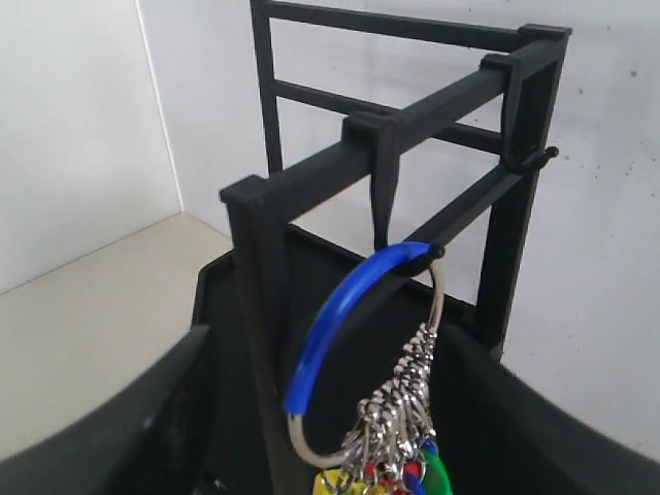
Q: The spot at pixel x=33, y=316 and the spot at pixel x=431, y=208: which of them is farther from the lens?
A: My answer is the spot at pixel x=33, y=316.
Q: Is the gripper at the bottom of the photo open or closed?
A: It is open
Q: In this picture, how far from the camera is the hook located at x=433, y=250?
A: That's 0.179 metres.
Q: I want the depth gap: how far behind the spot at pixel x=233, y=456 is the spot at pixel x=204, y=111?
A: About 0.392 metres further away.
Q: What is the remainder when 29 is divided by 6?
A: The remainder is 5
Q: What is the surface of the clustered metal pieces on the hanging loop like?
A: The metal pieces look shiny and silvery, bunched closely together.
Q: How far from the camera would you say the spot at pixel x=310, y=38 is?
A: The camera is 0.495 metres from the spot at pixel x=310, y=38.
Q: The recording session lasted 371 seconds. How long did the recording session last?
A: The recording session lasted 371 seconds.
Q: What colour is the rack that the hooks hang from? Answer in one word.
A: Black
